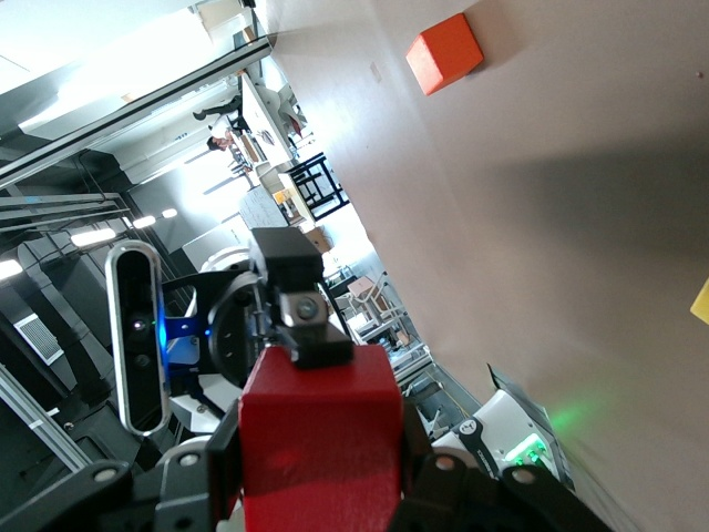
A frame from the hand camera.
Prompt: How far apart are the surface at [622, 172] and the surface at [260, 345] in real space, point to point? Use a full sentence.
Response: Between the surface at [622, 172] and the surface at [260, 345], the distance is 30.5 cm.

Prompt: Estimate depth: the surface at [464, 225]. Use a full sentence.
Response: From the lens, the surface at [464, 225] is about 65.2 cm away.

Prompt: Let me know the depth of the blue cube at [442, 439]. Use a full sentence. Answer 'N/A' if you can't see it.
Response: N/A

